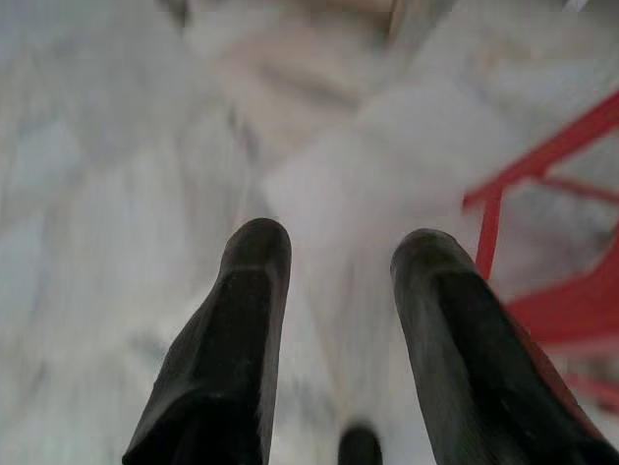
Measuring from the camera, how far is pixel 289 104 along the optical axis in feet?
2.872

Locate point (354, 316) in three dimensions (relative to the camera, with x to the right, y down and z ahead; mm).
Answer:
(81, 153, 731)

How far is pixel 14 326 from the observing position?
0.755 meters

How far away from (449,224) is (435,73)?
357 millimetres

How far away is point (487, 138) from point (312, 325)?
0.548 metres

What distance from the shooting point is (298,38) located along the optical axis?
92.7cm

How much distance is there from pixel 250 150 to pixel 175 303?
1.130ft

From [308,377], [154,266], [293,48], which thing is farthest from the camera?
[293,48]

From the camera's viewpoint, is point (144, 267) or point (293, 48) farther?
point (293, 48)

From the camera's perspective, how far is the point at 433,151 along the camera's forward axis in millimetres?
847

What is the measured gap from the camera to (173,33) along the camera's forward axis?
938 mm

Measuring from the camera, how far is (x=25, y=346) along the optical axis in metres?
0.738

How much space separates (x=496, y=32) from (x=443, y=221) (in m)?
0.495

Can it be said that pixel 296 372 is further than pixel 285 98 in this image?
No

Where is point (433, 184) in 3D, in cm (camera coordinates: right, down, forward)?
(25.9, -10.1, 83.0)

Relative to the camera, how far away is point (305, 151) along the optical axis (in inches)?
33.26

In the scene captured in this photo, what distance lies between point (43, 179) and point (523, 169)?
932 millimetres

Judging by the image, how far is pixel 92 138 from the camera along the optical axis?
2.856 ft

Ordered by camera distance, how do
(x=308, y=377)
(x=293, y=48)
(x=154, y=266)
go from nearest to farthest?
(x=308, y=377) < (x=154, y=266) < (x=293, y=48)

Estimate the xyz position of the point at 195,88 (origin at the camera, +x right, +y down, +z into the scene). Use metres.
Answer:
(-0.257, -0.322, 0.892)

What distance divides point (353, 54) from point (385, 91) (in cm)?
12.2

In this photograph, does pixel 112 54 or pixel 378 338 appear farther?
pixel 112 54

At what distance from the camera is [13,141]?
876mm
